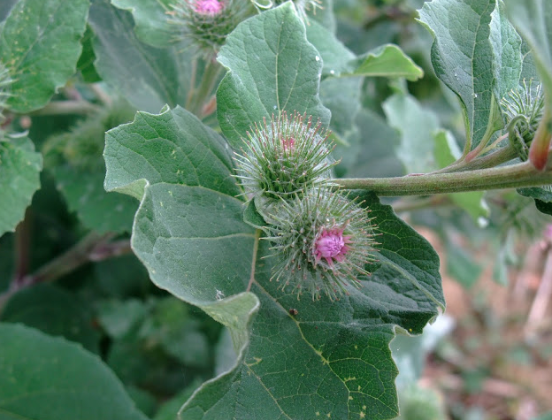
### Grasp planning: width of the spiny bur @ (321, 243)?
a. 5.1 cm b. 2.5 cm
b

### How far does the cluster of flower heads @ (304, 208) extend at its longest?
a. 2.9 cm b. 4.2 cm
b

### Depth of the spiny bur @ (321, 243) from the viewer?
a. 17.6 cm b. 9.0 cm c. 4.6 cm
a

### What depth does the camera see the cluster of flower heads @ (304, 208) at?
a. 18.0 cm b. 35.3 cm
a

